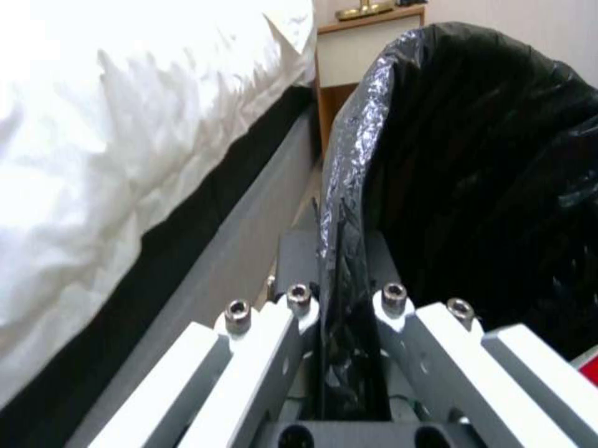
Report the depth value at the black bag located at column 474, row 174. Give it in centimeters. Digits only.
18.1
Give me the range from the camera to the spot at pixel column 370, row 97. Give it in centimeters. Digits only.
11.7
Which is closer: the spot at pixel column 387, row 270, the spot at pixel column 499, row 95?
spot at pixel column 387, row 270
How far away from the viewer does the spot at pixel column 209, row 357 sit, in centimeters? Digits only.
7.6
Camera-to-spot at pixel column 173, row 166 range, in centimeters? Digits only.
45.7
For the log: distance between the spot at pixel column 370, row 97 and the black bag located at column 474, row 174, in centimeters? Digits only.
10.2
